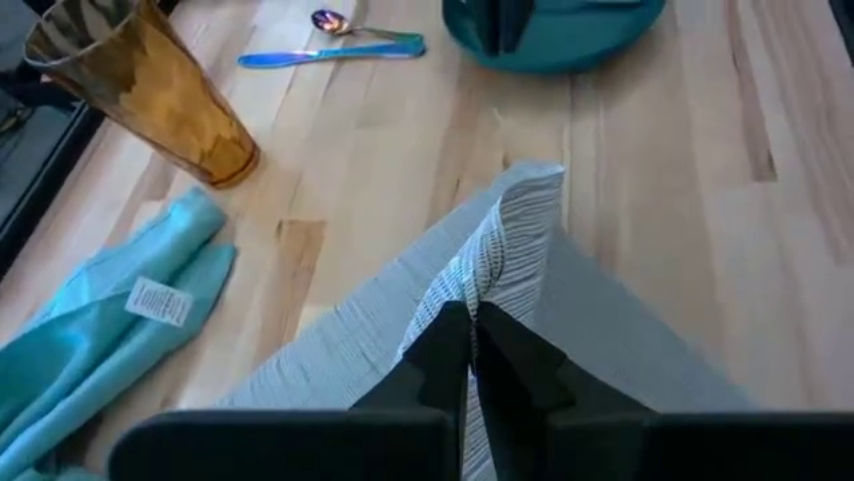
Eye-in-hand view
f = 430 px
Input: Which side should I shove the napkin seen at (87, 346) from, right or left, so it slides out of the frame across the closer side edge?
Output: right
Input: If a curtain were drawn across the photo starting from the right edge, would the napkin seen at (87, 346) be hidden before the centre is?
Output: no
